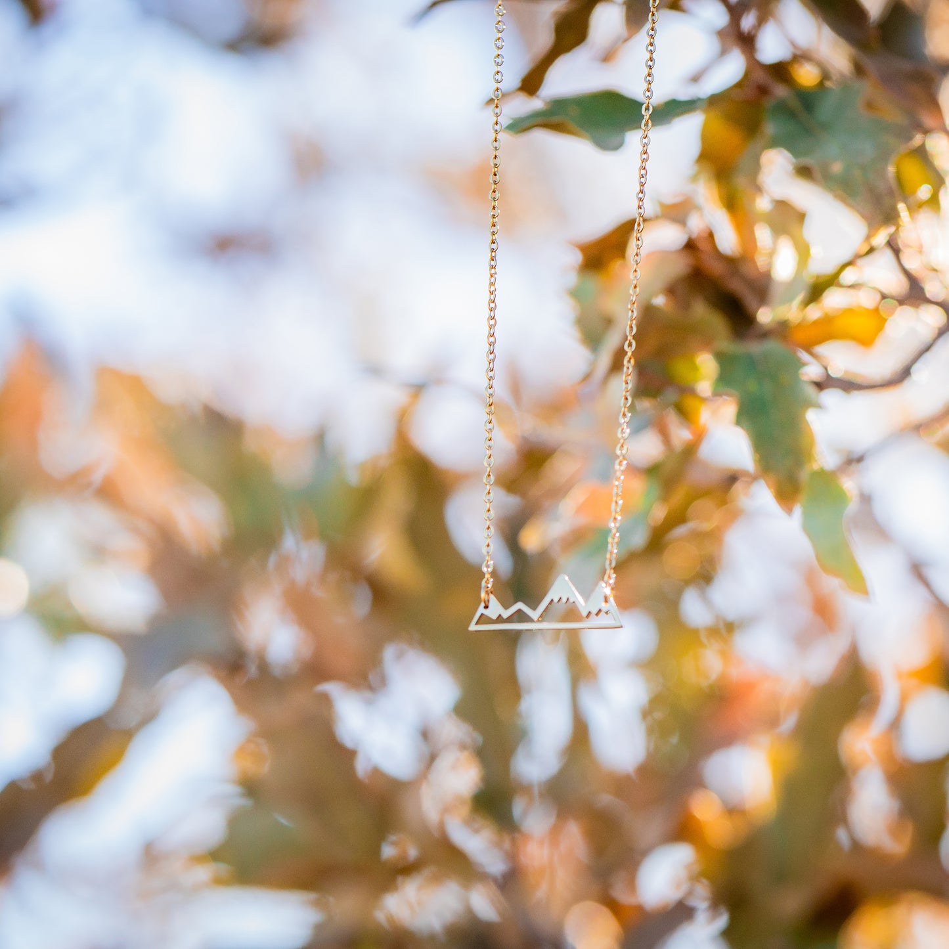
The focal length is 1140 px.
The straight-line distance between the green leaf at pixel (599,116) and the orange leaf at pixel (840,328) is 7.4 centimeters.
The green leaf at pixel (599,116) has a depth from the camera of 24.9 centimeters.
